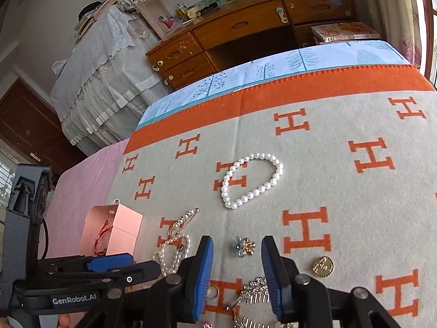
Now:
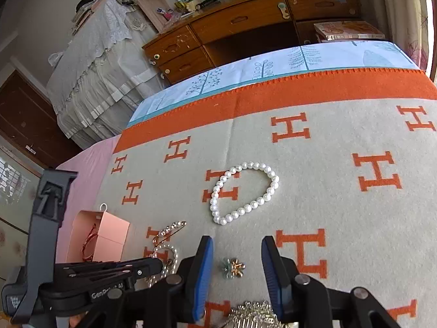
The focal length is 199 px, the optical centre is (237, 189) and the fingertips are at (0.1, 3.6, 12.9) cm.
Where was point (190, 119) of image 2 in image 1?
[198, 119]
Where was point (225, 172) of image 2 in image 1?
[234, 163]
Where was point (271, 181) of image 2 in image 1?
[276, 168]
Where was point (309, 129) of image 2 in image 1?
[308, 122]
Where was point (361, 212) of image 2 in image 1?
[358, 191]
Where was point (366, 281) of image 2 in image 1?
[367, 252]
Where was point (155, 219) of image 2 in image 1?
[168, 210]
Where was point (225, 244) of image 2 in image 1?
[236, 226]
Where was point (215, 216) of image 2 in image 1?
[226, 202]
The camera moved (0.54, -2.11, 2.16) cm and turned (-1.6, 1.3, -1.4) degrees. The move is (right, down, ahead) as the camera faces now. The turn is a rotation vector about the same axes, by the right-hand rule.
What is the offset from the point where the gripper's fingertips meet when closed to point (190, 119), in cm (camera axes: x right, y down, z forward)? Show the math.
Match in image 1: (198, 119)
Lens distortion: small
Corrected for the turn = (198, 119) rotated by (1.6, -1.3, 1.4) degrees = (195, 111)
Parallax in y = 111 - 119 = -8 px, too small to triangulate
Estimated depth ≈ 32.5 cm
Right of the camera ≈ -8.2 cm
Down from the camera ≈ -12.2 cm
From the fingertips = (right, down, depth) - fingertips = (-8.2, -12.2, 32.5) - (0.1, 3.6, 12.9) = (-8.3, -15.8, 19.6) cm
Would closing now pinch that exact spot? no
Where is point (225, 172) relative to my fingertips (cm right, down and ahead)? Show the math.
Match in image 1: (234, 163)
Lens distortion: small
Corrected for the turn = (234, 163) rotated by (1.6, -1.3, 1.4) degrees = (230, 157)
Parallax in y = 157 - 172 = -15 px
Pixels from centre = 157 - 189 = -32 px
Depth = (focal length × move down - pixels from centre × move ahead) / parallax = (199 × (-2.11) - (-32) × 2.16) / (-15) = (-419.89 - (-69.12)) / (-15) = -350.77 / (-15) = 23.4 cm
Right of the camera = (x - centre x) × depth / focal length = (225 - 237) × 23.4 / 199 = -1.4 cm
Down from the camera = (y - centre y) × depth / focal length = (172 - 189) × 23.4 / 199 = -2.0 cm
From the fingertips = (right, down, depth) - fingertips = (-1.4, -2.0, 23.4) - (0.1, 3.6, 12.9) = (-1.5, -5.6, 10.5) cm
Would closing now pinch that exact spot? no
